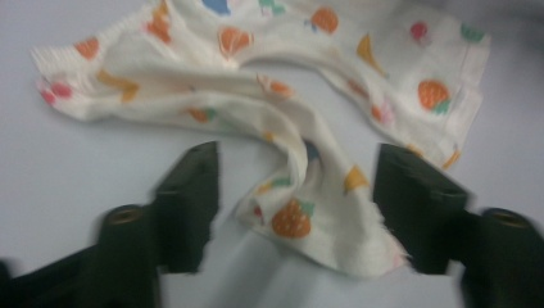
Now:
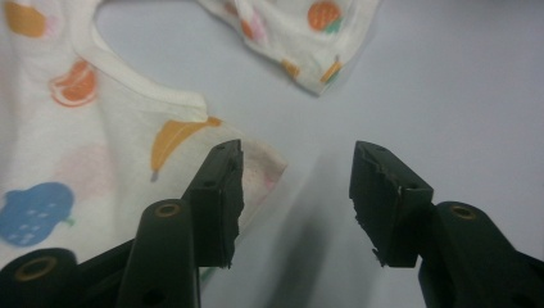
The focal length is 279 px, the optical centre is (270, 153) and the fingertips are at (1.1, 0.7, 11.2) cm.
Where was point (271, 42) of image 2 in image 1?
[398, 127]
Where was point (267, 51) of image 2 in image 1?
[393, 134]
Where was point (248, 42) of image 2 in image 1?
[374, 123]
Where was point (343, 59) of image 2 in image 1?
[459, 147]
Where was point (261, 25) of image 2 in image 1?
[390, 111]
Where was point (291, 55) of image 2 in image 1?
[416, 140]
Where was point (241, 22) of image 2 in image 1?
[372, 106]
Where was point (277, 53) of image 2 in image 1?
[404, 137]
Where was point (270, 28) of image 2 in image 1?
[397, 115]
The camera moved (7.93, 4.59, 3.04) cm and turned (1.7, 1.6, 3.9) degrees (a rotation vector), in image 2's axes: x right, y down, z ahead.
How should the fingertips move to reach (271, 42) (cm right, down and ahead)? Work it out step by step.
Match in image 1: (398, 127)
Lens distortion: small
Corrected for the turn = (398, 127) rotated by (-1.7, -1.6, -3.9) degrees = (387, 127)
Shift in x = 387 - 271 = 116 px
Pixels from centre = 387 - 270 = 117 px
Depth = (focal length · move right - pixels from centre · move ahead) / shift = (279 · 7.93 - 117 · 3.04) / 116 = (2212.47 - 355.68) / 116 = 1856.79 / 116 = 16.0 cm
Right of the camera = (x - centre x) · depth / focal length = (271 - 270) · 16.0 / 279 = 0.1 cm
Down from the camera = (y - centre y) · depth / focal length = (42 - 153) · 16.0 / 279 = -6.4 cm
From the fingertips = (right, down, depth) - fingertips = (0.1, -6.4, 16.0) - (1.1, 0.7, 11.2) = (-1.0, -7.1, 4.8) cm
Between the fingers? no
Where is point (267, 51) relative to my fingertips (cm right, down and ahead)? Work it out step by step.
Match in image 1: (393, 134)
Lens distortion: small
Corrected for the turn = (393, 134) rotated by (-1.7, -1.6, -3.9) degrees = (382, 135)
Shift in x = 382 - 267 = 115 px
Pixels from centre = 382 - 270 = 112 px
Depth = (focal length · move right - pixels from centre · move ahead) / shift = (279 · 7.93 - 112 · 3.04) / 115 = (2212.47 - 340.48) / 115 = 1871.99 / 115 = 16.3 cm
Right of the camera = (x - centre x) · depth / focal length = (267 - 270) · 16.3 / 279 = -0.2 cm
Down from the camera = (y - centre y) · depth / focal length = (51 - 153) · 16.3 / 279 = -6.0 cm
From the fingertips = (right, down, depth) - fingertips = (-0.2, -6.0, 16.3) - (1.1, 0.7, 11.2) = (-1.3, -6.7, 5.1) cm
Between the fingers? no
